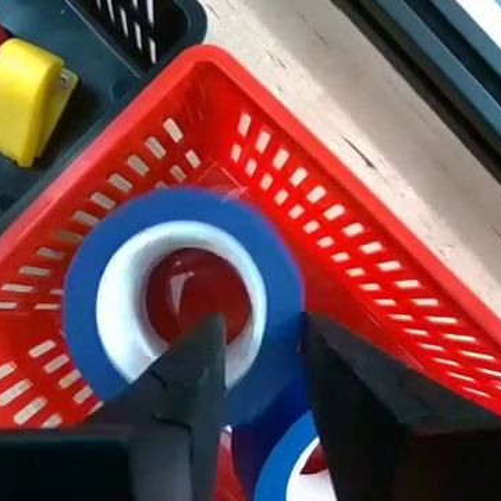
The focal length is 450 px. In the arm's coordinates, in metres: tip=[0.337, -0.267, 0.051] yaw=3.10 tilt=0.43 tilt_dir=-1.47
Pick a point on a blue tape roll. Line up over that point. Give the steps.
Blue tape roll: at (187, 295)
Going straight down, the gripper lands at: (266, 326)
Gap right in the image ~ -0.027 m
Gap up in the image ~ 0.005 m
Image right, in the arm's axes = (cos(yaw), sin(yaw)) = (cos(3.10), sin(3.10)) = (-0.999, 0.042)
Image up, in the arm's axes = (-sin(yaw), cos(yaw)) = (-0.042, -0.999)
Move = gap right * image right + gap up * image up = -0.027 * (-0.999, 0.042) + 0.005 * (-0.042, -0.999) = (0.027, -0.006) m
New position = tip + move = (0.337, -0.267) + (0.027, -0.006) = (0.364, -0.273) m
Distance to move = sqrt(0.027**2 + (-0.006)**2) = 0.028 m
Lined up to begin with (within 0.02 m)? 0.028 >= 0.02, so no
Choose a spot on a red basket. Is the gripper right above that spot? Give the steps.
Red basket: at (356, 258)
Going straight down, the gripper lands at: (266, 326)
Gap right in the image ~ 0.028 m
Gap up in the image ~ 0.018 m
Image right, in the arm's axes = (cos(yaw), sin(yaw)) = (cos(3.10), sin(3.10)) = (-0.999, 0.042)
Image up, in the arm's axes = (-sin(yaw), cos(yaw)) = (-0.042, -0.999)
Move = gap right * image right + gap up * image up = 0.028 * (-0.999, 0.042) + 0.018 * (-0.042, -0.999) = (-0.029, -0.017) m
New position = tip + move = (0.337, -0.267) + (-0.029, -0.017) = (0.308, -0.284) m
Distance to move = sqrt((-0.029)**2 + (-0.017)**2) = 0.034 m
Lined up (within 0.02 m)? 0.034 >= 0.02, so no
